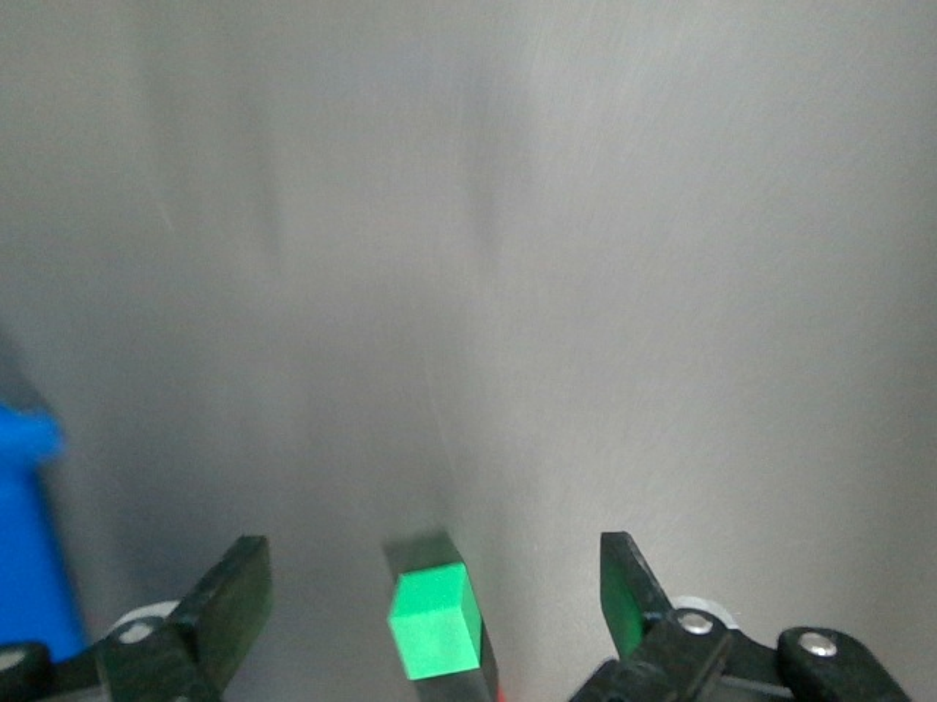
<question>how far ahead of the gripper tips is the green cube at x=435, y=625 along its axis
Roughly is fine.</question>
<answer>Approx. 9 centimeters.</answer>
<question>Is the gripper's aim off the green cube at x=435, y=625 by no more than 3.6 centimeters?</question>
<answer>no</answer>
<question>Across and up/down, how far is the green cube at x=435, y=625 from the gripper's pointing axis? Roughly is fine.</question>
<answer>Left by 1 centimeter, down by 7 centimeters.</answer>
